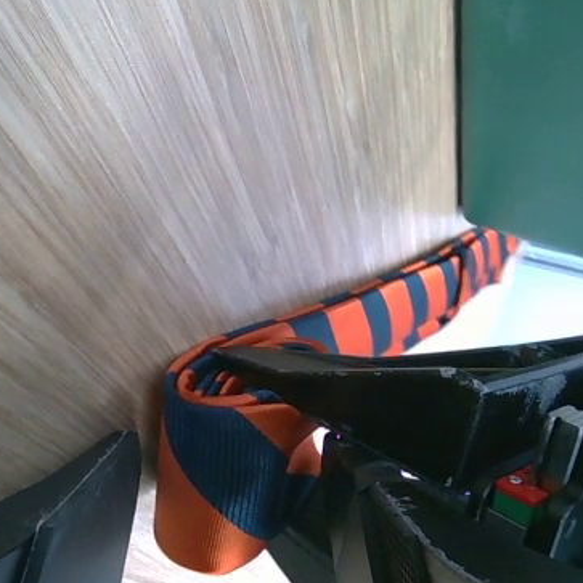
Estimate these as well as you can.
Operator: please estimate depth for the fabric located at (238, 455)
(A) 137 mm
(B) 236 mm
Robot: A
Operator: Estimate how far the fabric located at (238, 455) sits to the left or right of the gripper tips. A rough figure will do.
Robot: right 4 mm
